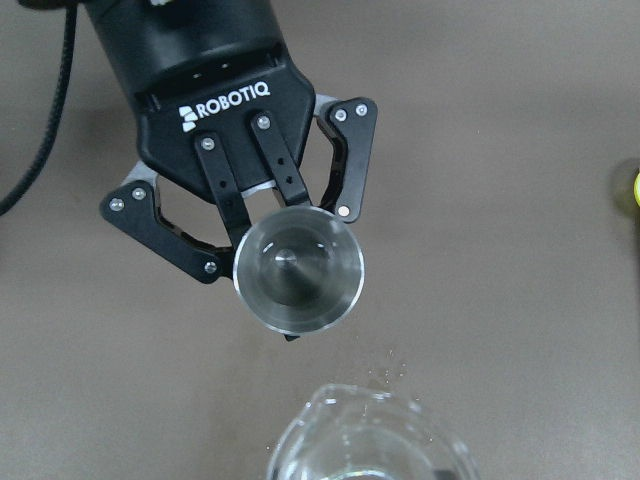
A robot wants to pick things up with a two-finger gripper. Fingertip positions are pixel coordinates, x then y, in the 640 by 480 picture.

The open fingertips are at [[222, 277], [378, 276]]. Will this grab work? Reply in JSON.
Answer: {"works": true}

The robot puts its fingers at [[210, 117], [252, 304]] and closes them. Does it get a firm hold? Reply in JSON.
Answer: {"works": false, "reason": "finger_hits_object"}

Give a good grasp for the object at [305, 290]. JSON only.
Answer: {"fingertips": [[216, 276], [383, 274]]}

